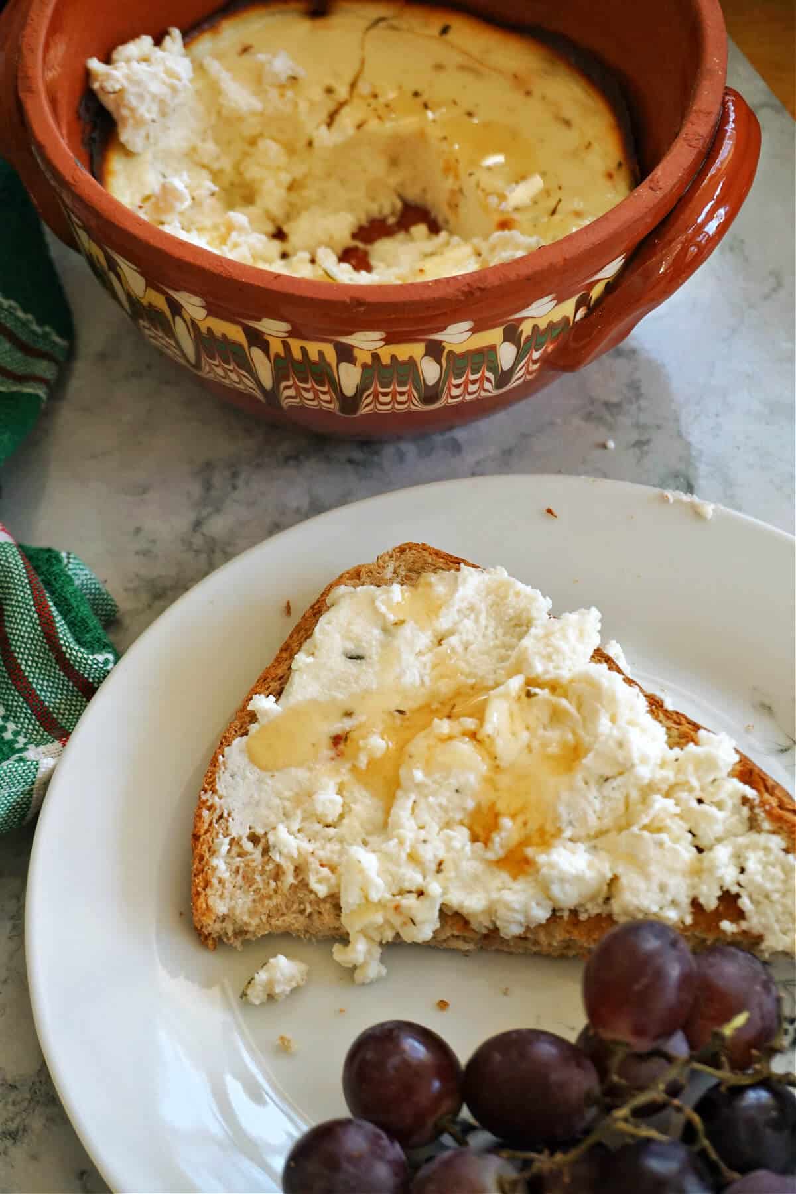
Which one's nearer, the purple grape at (x=531, y=1086) or the pot handle at (x=674, y=240)? Answer in a sentence.
Answer: From the camera's viewpoint, the closer of the purple grape at (x=531, y=1086) and the pot handle at (x=674, y=240) is the purple grape.
Distance from the pot handle at (x=674, y=240) to the purple grape at (x=531, y=1086)? Answer in a sentence.
Answer: Measured in 3D, the distance from the purple grape at (x=531, y=1086) to the pot handle at (x=674, y=240) is 18.4 centimeters.
Please work out how wide the purple grape at (x=531, y=1086) is. Answer in a sentence.
Answer: The real-world width of the purple grape at (x=531, y=1086) is close to 2.0 centimeters.
